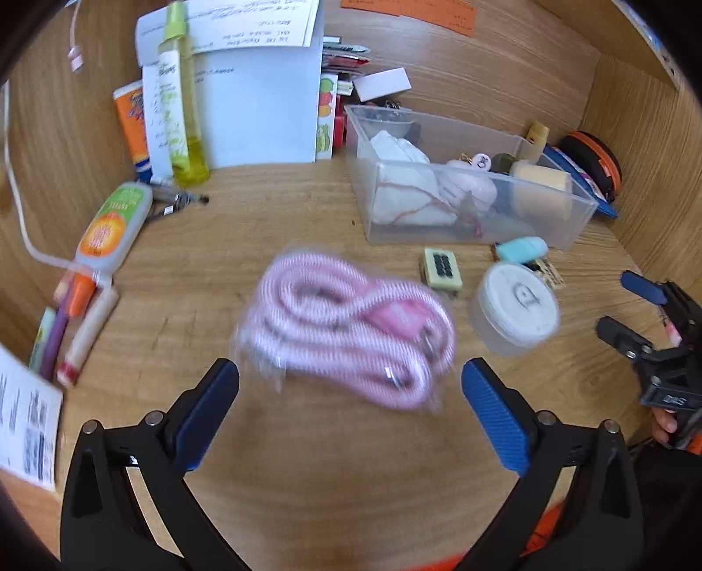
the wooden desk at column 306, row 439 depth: 4.5 inches
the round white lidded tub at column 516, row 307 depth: 5.8 inches
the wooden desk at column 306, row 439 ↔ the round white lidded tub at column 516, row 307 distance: 5.6 inches
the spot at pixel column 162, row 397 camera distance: 4.5 inches
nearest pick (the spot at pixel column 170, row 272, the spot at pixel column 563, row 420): the spot at pixel column 563, row 420
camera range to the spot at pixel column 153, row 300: 6.0 inches
